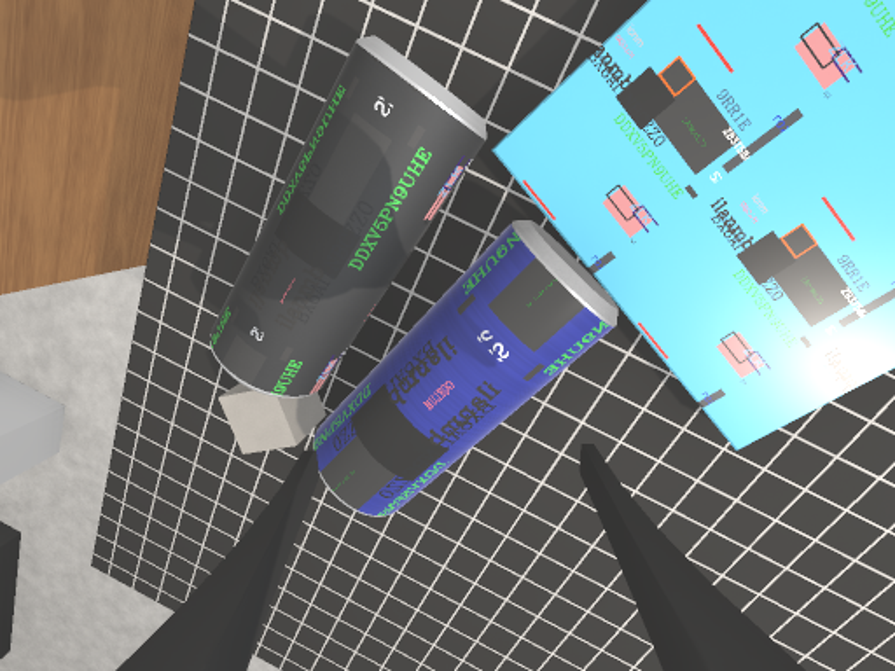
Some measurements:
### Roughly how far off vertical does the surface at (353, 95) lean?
64 degrees

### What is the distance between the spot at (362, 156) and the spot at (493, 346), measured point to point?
2.9 inches

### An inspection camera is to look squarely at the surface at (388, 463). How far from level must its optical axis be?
83 degrees

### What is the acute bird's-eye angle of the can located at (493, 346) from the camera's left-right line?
48 degrees

